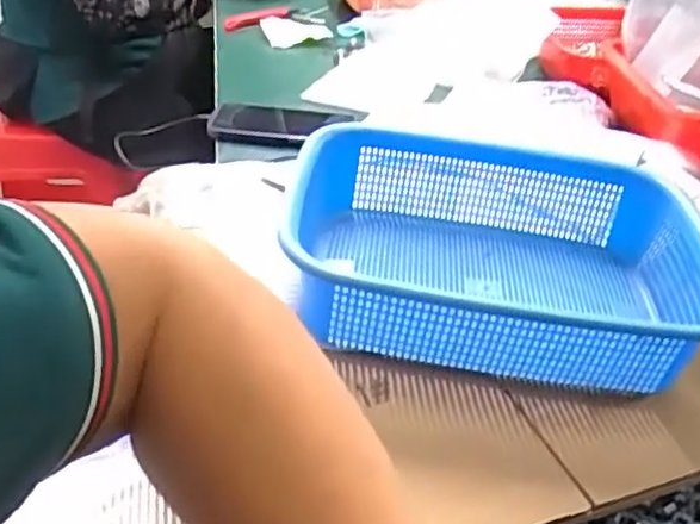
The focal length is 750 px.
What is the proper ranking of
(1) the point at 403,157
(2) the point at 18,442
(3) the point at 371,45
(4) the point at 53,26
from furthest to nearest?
(4) the point at 53,26, (3) the point at 371,45, (1) the point at 403,157, (2) the point at 18,442

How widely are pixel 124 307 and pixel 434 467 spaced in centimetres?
22.5

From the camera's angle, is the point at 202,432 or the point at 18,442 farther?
the point at 202,432

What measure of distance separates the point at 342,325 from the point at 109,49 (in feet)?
3.329

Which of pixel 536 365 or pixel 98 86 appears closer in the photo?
pixel 536 365

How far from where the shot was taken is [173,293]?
25.0 centimetres

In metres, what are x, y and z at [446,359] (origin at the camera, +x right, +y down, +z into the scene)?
(0.060, 0.060, 0.465)

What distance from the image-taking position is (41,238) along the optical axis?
24.0 cm

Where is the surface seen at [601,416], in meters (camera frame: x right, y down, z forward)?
(0.155, 0.095, 0.461)

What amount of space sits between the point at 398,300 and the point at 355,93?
59.6 cm

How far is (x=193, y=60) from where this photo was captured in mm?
1341

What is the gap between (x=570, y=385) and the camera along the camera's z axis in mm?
472

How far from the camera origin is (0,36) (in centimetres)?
133.0

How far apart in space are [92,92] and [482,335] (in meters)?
1.034

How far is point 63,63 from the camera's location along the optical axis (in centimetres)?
126.9

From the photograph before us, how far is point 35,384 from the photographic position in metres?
0.216

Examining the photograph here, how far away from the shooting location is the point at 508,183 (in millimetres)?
588

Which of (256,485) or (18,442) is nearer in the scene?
(18,442)

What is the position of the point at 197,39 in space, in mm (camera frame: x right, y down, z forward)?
(-263, -383, 1291)

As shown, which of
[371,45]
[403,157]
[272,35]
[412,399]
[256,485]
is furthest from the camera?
[272,35]

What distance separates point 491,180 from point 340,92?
431mm

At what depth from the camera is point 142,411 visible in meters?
0.266

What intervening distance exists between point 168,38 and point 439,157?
855mm
